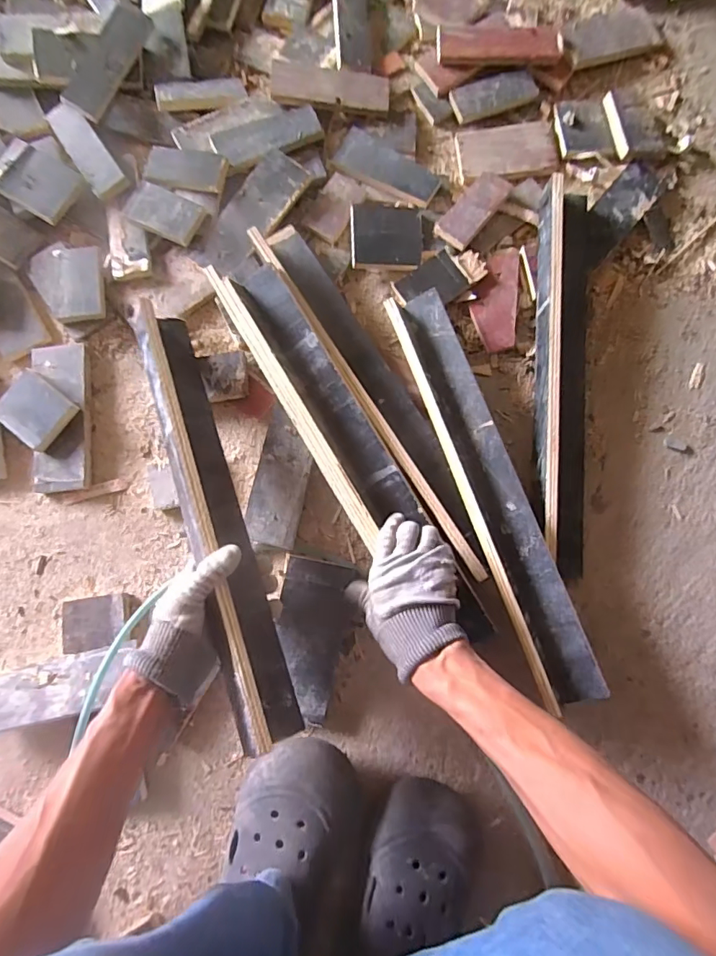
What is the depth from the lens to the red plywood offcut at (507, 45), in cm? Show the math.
Edges: (436, 45), (563, 45)
Physical size across the line of sight ≈ 18.2 cm
Size in the image = 563 − 436 = 127 px
Focal length ≈ 480 px
Distance = focal length × physical size ÷ size in the image = 480 × 18.2 ÷ 127 = 68.8 cm
